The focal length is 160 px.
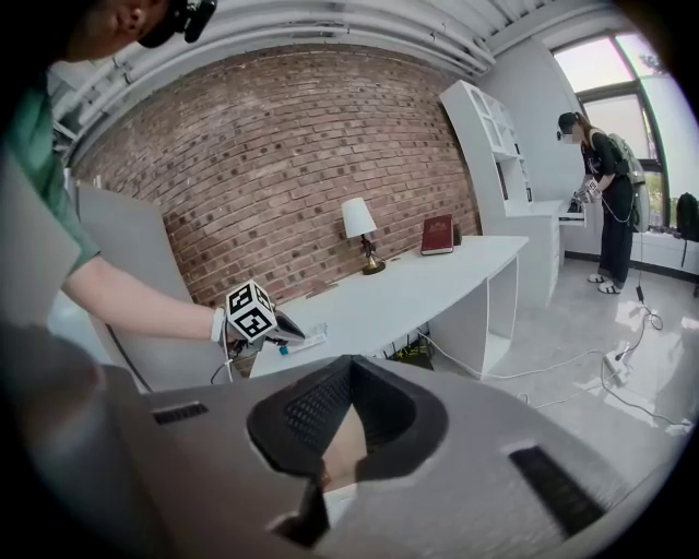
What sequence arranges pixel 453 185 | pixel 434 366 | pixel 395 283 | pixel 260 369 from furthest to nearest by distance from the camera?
pixel 453 185 → pixel 434 366 → pixel 395 283 → pixel 260 369

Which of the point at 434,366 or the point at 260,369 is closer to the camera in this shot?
the point at 260,369

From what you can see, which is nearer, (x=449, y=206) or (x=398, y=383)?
(x=398, y=383)

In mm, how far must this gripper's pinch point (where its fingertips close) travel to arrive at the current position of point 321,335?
389

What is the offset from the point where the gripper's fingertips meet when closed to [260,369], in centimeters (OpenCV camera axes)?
(-24.9, 20.8, 27.5)

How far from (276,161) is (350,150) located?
416mm

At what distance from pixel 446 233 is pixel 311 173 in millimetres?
760

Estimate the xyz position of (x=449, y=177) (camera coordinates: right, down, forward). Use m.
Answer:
(0.753, -0.767, 1.076)

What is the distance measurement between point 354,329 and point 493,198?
1407 millimetres

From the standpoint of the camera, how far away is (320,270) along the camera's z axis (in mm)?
891

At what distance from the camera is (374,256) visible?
84.2 cm

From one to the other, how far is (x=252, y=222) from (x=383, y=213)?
73.5cm

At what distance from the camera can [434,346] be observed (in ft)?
3.465

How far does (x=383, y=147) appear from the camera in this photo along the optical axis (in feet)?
2.891

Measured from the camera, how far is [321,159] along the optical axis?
78.7 cm

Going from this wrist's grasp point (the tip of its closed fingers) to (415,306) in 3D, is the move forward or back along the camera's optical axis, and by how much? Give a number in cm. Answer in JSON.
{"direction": "forward", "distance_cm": 34.1}

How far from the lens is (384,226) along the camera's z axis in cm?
97.0

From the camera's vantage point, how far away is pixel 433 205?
1062 millimetres

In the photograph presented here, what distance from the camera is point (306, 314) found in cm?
63.6

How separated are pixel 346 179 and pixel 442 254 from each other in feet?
2.145

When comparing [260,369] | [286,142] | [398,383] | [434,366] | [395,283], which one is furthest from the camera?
[434,366]

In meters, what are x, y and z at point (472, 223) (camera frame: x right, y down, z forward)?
(1.043, -0.454, 1.230)

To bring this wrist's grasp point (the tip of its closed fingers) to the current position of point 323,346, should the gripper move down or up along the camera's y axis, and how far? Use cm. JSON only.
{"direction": "down", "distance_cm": 13.8}

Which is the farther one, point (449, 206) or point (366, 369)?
point (449, 206)

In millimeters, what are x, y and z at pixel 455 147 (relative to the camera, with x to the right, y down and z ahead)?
(872, -1083, 1060)

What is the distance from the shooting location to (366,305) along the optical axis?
1.826ft

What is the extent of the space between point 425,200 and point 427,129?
1.988 feet
